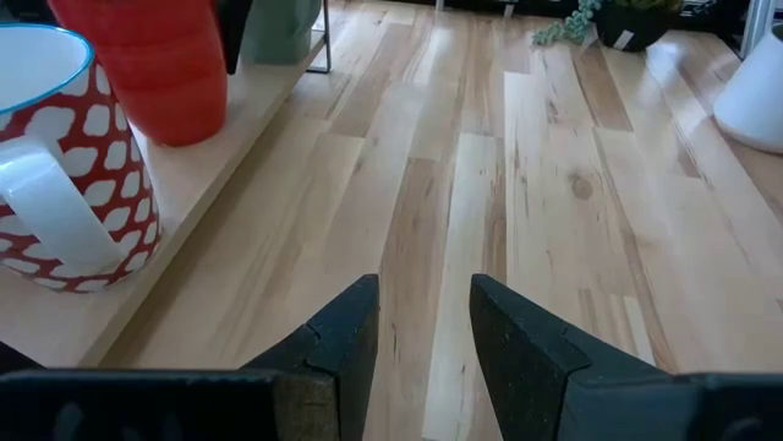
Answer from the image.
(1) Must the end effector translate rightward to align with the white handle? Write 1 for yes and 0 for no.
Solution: 0
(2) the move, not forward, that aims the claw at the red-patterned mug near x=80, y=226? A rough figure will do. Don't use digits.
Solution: thirteen centimetres to the left / one centimetre up
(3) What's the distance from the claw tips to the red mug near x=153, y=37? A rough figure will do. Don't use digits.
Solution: twenty-three centimetres
